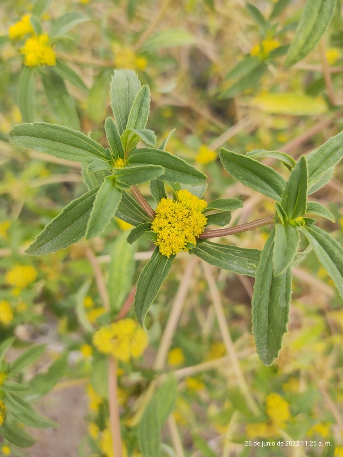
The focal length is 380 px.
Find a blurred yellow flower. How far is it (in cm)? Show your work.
Location: (121, 339)
Opposite edges: (93, 339), (148, 339)
Span in pixels = 148 - 93 = 55 px
True span ≈ 2.3 cm
Distance from the camera = focal length × true span / span in pixels = 380 × 2.3 / 55 = 15.9 cm
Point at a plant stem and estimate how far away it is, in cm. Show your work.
Location: (236, 228)
Opposite edges: (198, 238), (273, 220)
Span in pixels = √((273 - 198)² + (238 - 220)²) = 77 px
True span ≈ 2.1 cm
Distance from the camera = focal length × true span / span in pixels = 380 × 2.1 / 77 = 10.4 cm
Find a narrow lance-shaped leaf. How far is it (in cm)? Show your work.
Location: (269, 305)
Opposite edges: (269, 364), (273, 229)
Span in pixels = √((273 - 269)² + (364 - 229)²) = 135 px
True span ≈ 3.6 cm
Distance from the camera = focal length × true span / span in pixels = 380 × 3.6 / 135 = 10.1 cm
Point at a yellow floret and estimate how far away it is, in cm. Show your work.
Location: (178, 222)
Opposite edges: (162, 253), (193, 195)
Span in pixels = √((193 - 162)² + (253 - 195)²) = 66 px
True span ≈ 1.9 cm
Distance from the camera = focal length × true span / span in pixels = 380 × 1.9 / 66 = 10.9 cm
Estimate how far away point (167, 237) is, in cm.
10.6
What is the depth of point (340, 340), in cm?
23.3
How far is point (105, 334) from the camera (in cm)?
15.7
